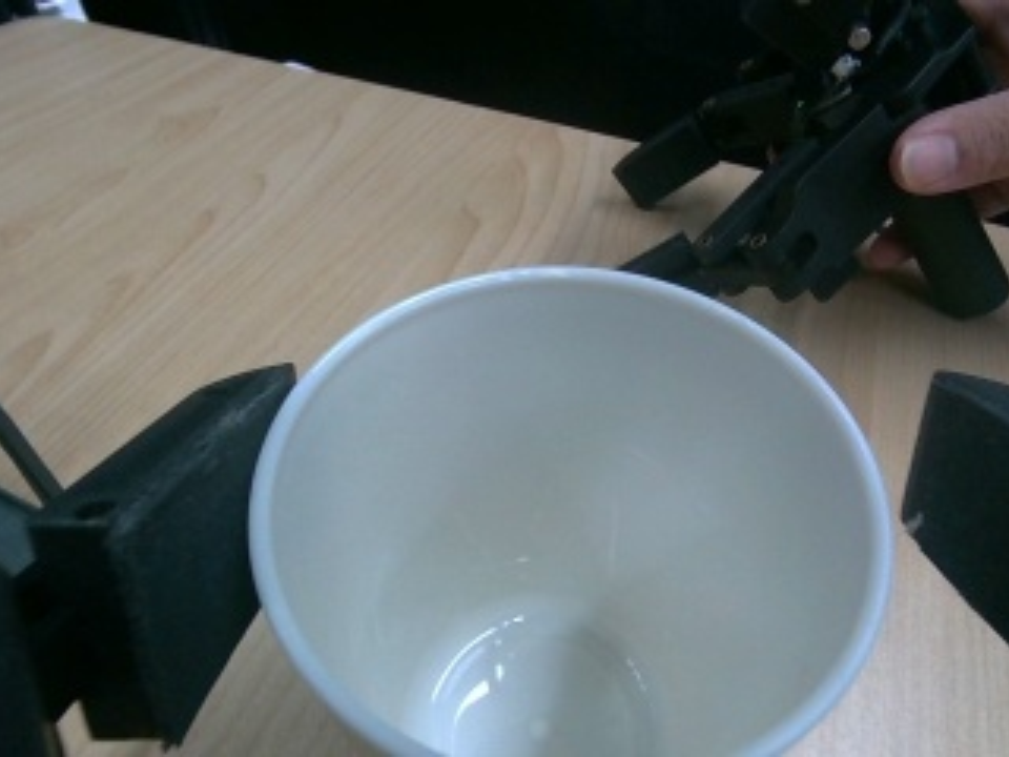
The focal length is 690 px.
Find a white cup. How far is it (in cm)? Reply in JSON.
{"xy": [572, 515], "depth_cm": 11.9}
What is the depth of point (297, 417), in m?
0.081
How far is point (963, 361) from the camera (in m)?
0.243
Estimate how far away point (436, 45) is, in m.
1.188
